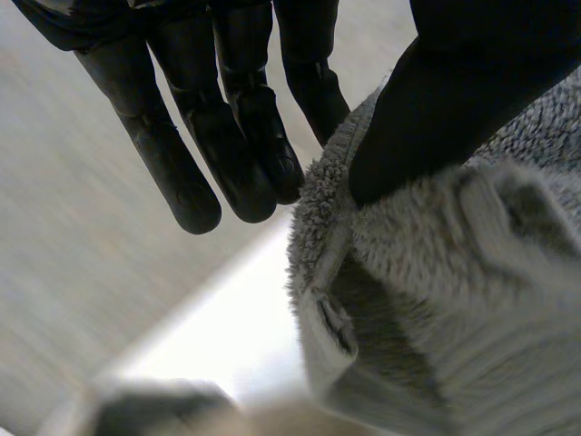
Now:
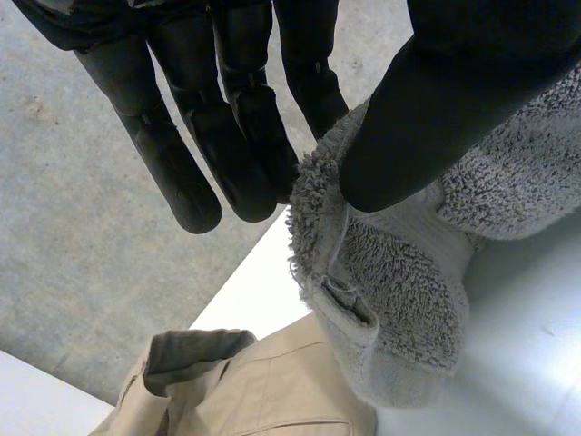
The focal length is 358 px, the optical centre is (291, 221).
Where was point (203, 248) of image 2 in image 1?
[171, 259]
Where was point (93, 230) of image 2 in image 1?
[43, 215]
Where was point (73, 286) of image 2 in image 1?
[1, 279]
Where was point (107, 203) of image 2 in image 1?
[67, 186]
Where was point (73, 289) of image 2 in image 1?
[0, 282]
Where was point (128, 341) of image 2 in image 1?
[56, 356]
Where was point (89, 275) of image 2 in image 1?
[24, 268]
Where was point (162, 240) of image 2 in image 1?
[124, 241]
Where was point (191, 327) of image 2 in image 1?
[137, 349]
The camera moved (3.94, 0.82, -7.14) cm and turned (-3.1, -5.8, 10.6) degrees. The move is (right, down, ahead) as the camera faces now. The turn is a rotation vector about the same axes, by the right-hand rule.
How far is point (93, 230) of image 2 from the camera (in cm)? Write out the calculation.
Same point in image 1: (43, 215)
Lens distortion: small
Corrected for the turn = (43, 215) rotated by (3.1, 5.8, -10.6) degrees = (94, 236)
Disparity in y = 236 - 230 = 6 px, too small to triangulate
Depth ≈ 57.6 cm
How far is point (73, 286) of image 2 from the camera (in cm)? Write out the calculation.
Same point in image 1: (1, 279)
Lens distortion: small
Corrected for the turn = (1, 279) rotated by (3.1, 5.8, -10.6) degrees = (71, 301)
Disparity in y = 301 - 286 = 15 px
Pixels from centre = 301 - 221 = 80 px
Depth = (focal length * move down - pixels from centre * move ahead) / disparity = (358 * 0.82 - 80 * (-7.14)) / 15 = (293.56 - (-571.2)) / 15 = 864.76 / 15 = 57.7 cm
